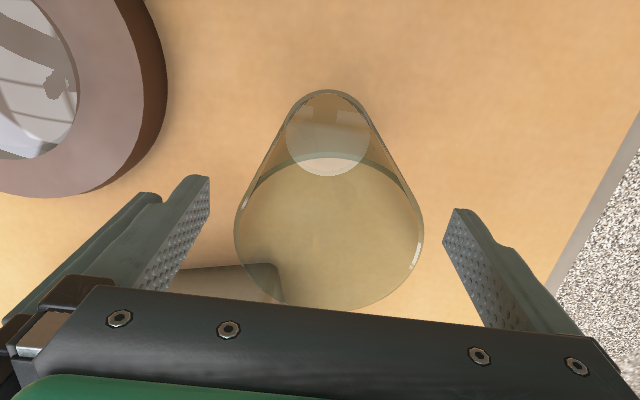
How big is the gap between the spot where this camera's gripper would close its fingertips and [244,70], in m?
0.15

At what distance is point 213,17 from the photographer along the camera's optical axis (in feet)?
0.79

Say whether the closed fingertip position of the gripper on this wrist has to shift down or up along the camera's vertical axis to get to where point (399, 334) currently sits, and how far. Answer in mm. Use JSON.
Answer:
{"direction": "down", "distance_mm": 23}

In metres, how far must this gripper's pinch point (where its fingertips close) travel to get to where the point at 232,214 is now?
0.17

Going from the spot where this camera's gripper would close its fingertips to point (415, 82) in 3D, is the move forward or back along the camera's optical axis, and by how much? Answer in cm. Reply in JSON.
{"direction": "forward", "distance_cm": 9.2}

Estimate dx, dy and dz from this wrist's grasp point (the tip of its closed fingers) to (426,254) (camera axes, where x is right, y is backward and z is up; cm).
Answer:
(9.3, -16.1, -4.5)

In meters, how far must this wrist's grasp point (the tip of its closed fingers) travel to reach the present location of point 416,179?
0.15

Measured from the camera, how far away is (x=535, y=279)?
121 mm

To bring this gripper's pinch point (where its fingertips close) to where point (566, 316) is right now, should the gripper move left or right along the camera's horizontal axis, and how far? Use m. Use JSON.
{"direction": "right", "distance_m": 0.068}

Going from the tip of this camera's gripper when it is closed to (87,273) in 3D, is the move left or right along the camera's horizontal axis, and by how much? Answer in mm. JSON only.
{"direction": "left", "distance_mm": 67}

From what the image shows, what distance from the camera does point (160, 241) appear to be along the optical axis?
0.365 ft

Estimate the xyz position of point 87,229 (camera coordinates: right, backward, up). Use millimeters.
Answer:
(-210, -319, -27)

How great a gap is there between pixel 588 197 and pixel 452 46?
176 millimetres

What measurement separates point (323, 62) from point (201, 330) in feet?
0.73

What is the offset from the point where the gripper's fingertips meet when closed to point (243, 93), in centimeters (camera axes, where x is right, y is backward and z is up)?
(-6.2, -9.8, 8.4)

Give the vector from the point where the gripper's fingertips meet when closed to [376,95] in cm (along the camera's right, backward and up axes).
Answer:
(3.7, -9.7, 8.2)

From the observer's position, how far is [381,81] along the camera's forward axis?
0.26m

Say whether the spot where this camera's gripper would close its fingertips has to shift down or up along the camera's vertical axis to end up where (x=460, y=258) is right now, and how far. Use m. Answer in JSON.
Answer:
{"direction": "down", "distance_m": 0.020}

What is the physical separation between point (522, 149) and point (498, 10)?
4.12 inches

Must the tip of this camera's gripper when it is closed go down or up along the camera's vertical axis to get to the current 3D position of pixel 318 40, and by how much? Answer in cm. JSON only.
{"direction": "up", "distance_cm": 11.5}
